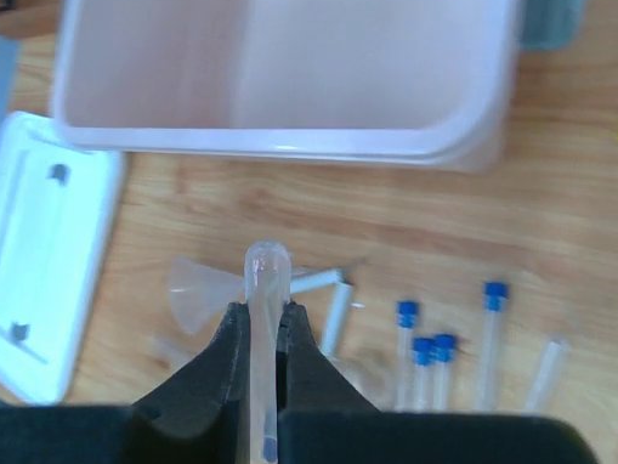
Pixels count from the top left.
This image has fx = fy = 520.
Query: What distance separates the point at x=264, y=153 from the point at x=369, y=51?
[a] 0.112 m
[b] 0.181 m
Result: [b]
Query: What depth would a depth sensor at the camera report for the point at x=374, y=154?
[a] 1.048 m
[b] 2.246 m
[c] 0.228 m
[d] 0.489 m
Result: [c]
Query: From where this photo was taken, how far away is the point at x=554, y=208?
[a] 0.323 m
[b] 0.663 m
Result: [a]
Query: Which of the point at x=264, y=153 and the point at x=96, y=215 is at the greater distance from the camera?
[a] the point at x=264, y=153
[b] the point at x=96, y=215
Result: [b]
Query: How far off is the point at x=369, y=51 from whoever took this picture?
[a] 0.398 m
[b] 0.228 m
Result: [a]
